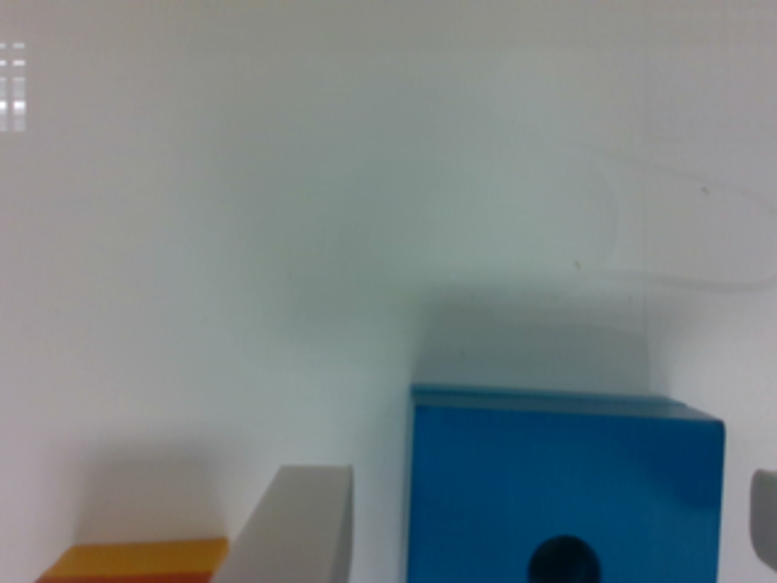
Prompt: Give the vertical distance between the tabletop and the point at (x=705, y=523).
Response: ~3.2cm

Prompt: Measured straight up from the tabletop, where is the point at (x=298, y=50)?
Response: ~0.0cm

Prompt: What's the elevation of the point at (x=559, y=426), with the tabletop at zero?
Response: ~3.0cm

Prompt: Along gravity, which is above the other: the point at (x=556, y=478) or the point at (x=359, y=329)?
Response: The point at (x=556, y=478)

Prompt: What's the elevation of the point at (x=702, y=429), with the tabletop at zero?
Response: ~3.1cm

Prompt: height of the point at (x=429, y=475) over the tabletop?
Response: ~3.1cm

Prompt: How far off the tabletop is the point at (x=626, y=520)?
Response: ~3.2cm

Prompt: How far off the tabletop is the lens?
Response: ~19.0cm

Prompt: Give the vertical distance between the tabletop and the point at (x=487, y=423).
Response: ~3.0cm

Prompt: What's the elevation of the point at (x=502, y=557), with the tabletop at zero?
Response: ~3.2cm

